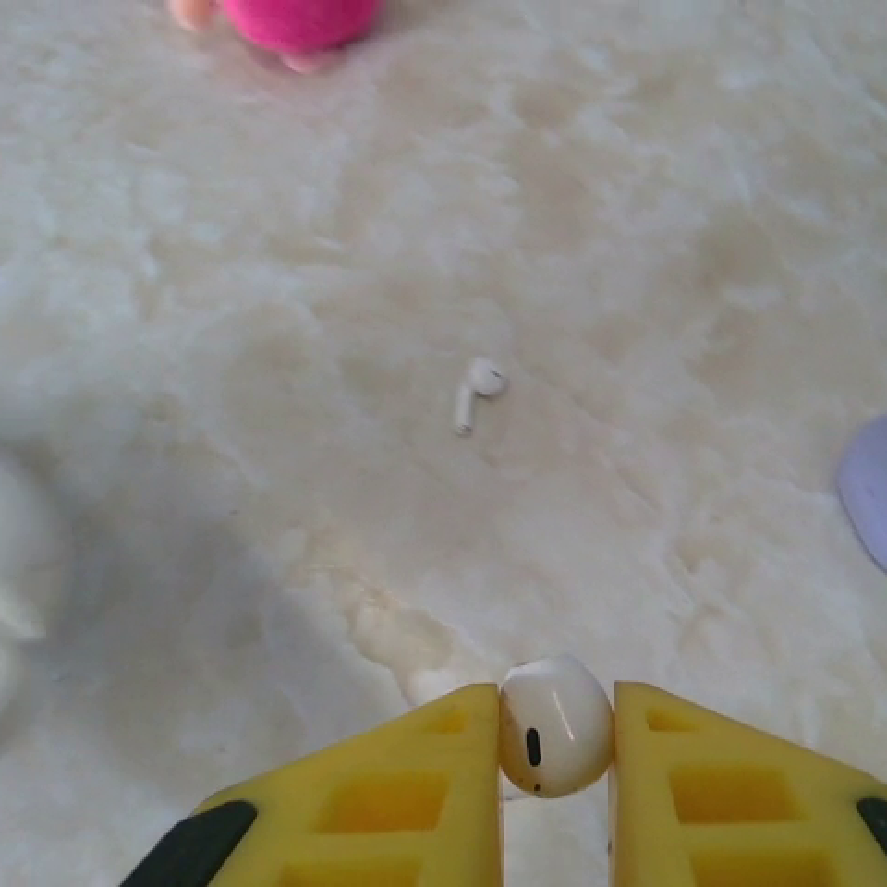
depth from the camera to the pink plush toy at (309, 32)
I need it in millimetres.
The depth is 376 millimetres.
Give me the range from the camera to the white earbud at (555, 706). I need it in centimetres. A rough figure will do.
Maybe 8 centimetres.
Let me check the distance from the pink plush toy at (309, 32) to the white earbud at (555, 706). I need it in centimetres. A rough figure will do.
About 40 centimetres apart.
